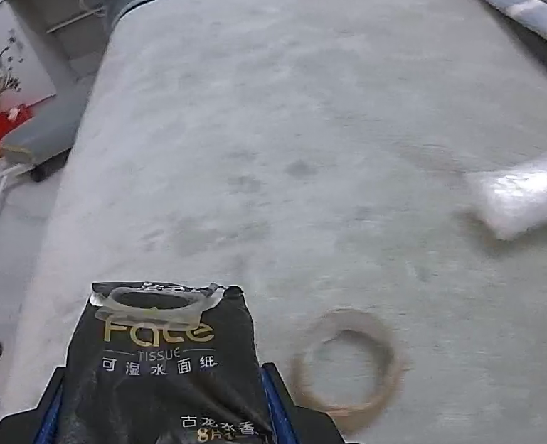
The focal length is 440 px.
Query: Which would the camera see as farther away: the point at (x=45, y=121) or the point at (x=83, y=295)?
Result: point at (x=45, y=121)
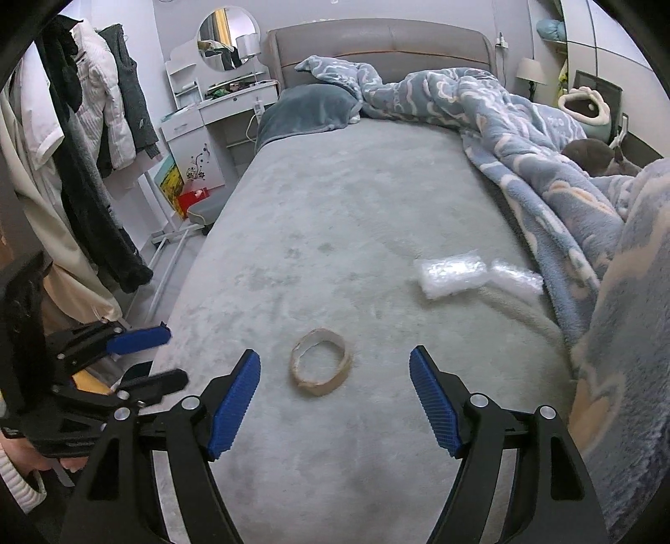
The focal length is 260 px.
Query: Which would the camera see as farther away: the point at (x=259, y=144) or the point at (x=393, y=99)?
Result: point at (x=259, y=144)
